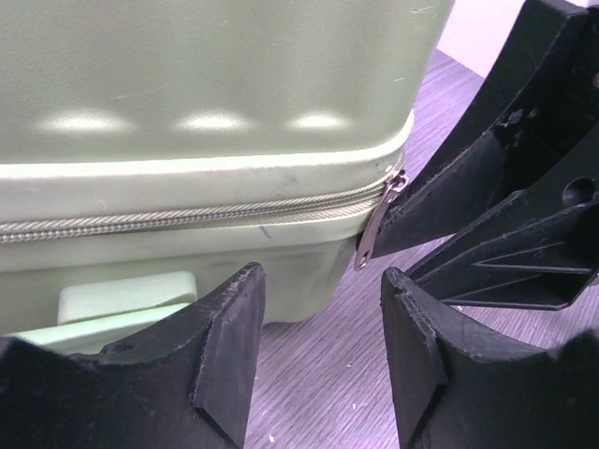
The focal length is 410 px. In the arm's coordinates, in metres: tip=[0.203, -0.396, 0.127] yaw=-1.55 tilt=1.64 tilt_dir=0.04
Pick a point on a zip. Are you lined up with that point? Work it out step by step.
Zip: pixel (347, 203)
Spot straight below the gripper: (277, 391)
Gap right in the picture: about 0.005 m
Gap up in the picture: about 0.021 m
Picture right, in the arm's axes = (cos(yaw), sin(yaw)) = (cos(-1.55), sin(-1.55)) = (0.021, -1.000)
Picture up, in the arm's axes = (-sin(yaw), cos(yaw)) = (1.000, 0.021)
Move = gap right * picture right + gap up * picture up = 0.005 * (0.021, -1.000) + 0.021 * (1.000, 0.021) = (0.021, -0.005) m
New position = tip + move = (0.203, -0.396) + (0.021, -0.005) = (0.224, -0.401) m
Length of the move = sqrt(0.021^2 + (-0.005)^2) = 0.022 m
Lined up (within 0.02 m)? 0.022 >= 0.02, so no
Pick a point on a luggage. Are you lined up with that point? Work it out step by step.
Luggage: pixel (170, 135)
Spot straight below the gripper: (277, 391)
Gap right in the picture: about -0.053 m
Gap up in the picture: about 0.001 m
Picture right, in the arm's axes = (cos(yaw), sin(yaw)) = (cos(-1.55), sin(-1.55)) = (0.021, -1.000)
Picture up, in the arm's axes = (-sin(yaw), cos(yaw)) = (1.000, 0.021)
Move = gap right * picture right + gap up * picture up = -0.053 * (0.021, -1.000) + 0.001 * (1.000, 0.021) = (0.000, 0.053) m
New position = tip + move = (0.203, -0.396) + (0.000, 0.053) = (0.203, -0.343) m
Length of the move = sqrt(0.000^2 + 0.053^2) = 0.053 m
Lined up (within 0.02 m)? 0.053 >= 0.02, so no
